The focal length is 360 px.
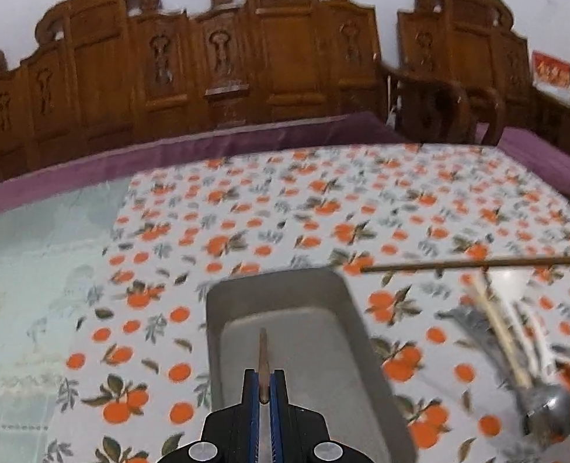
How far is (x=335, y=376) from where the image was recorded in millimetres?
285

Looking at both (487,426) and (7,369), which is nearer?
(487,426)

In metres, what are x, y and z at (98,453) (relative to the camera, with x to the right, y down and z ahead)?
(-0.151, 0.174, 0.220)

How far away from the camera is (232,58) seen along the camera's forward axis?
1.21 metres

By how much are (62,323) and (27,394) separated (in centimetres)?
10.1

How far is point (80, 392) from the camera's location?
27.1cm

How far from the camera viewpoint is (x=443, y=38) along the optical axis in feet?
4.13

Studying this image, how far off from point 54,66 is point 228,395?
1.43 metres

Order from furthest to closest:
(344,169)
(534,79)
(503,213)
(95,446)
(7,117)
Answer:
(534,79) > (7,117) > (344,169) > (503,213) > (95,446)

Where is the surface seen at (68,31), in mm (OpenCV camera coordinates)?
(-807, -826, 1054)

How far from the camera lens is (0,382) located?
27.8cm

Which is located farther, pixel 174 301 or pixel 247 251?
pixel 247 251

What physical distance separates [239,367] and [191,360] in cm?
4.8

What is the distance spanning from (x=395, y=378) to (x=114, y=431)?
0.807 ft

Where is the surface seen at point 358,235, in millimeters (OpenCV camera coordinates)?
(95, 4, 462)

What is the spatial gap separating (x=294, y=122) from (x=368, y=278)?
39.21 inches

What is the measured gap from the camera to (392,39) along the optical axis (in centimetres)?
129.2

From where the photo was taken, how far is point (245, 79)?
1.24 metres

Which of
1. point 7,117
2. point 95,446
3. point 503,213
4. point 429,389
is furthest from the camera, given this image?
point 7,117

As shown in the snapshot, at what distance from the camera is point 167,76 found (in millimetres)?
1194

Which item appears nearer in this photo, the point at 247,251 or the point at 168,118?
the point at 247,251

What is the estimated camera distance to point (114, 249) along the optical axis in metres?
0.46

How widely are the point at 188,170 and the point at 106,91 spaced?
81.0cm
